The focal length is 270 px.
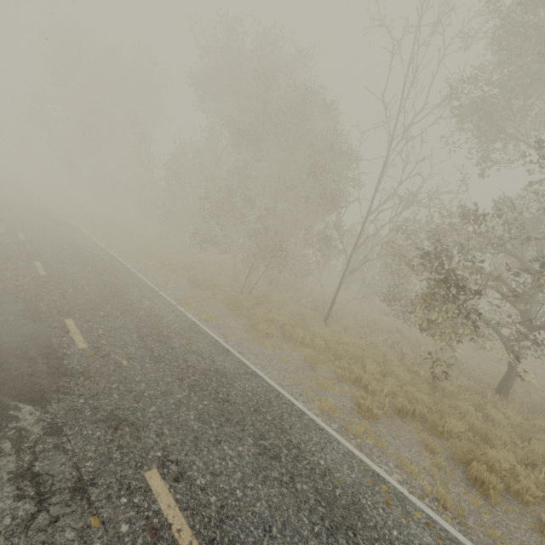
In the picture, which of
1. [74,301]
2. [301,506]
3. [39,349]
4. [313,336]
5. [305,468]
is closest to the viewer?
[301,506]

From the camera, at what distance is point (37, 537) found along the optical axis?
2.82 meters

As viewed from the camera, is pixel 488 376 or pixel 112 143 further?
pixel 112 143

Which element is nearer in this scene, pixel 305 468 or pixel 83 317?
pixel 305 468

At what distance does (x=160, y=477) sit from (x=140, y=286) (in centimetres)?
853

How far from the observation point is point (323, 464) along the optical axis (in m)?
4.91

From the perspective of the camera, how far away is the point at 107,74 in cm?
3095

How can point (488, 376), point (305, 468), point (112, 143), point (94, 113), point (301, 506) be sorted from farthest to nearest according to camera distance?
point (112, 143), point (94, 113), point (488, 376), point (305, 468), point (301, 506)

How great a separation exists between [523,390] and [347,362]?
9485mm

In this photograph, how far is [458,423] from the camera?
747cm

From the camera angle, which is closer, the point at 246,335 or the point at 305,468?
the point at 305,468

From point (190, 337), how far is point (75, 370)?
3.11m

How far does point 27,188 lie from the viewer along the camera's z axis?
31422 millimetres

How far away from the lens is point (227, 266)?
21359 mm

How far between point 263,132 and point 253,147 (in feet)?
3.40

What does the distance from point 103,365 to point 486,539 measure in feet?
25.3

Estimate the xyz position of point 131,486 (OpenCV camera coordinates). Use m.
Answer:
(-1.83, 2.79, 3.54)

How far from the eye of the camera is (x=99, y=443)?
13.1ft

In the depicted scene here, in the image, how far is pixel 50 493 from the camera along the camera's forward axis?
322 centimetres

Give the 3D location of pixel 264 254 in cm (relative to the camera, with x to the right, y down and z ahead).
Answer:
(-47, -107, 1586)

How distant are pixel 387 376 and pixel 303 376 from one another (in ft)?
12.3

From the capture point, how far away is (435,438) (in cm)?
718
